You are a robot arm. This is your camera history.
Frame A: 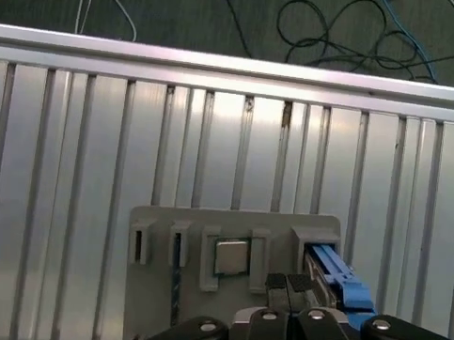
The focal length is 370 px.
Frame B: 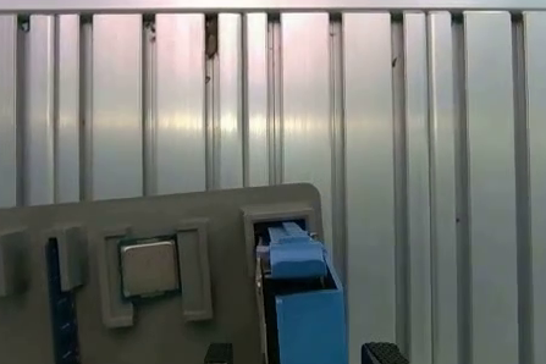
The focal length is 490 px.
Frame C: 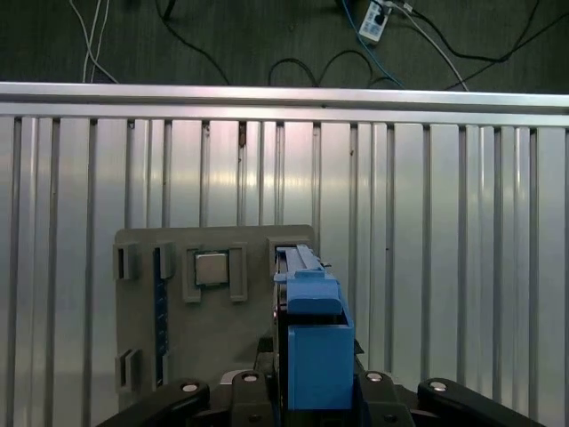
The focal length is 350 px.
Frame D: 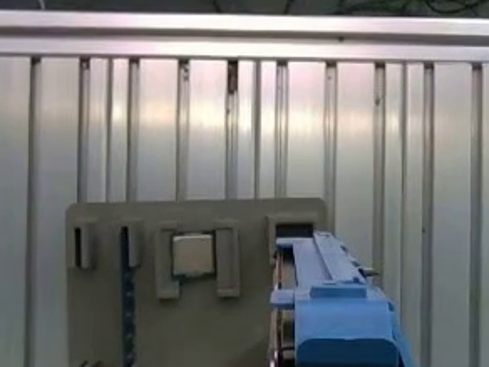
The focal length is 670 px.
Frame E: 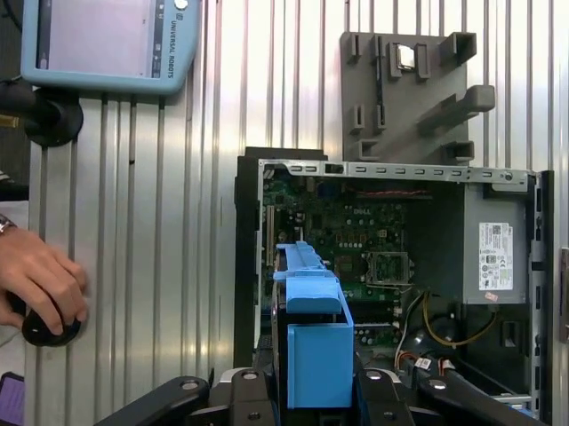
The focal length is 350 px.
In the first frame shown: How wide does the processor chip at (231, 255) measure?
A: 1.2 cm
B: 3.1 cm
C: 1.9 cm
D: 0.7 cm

B

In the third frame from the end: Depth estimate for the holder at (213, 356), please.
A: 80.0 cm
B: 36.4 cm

B

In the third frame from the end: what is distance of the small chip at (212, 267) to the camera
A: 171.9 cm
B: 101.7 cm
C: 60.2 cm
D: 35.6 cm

D

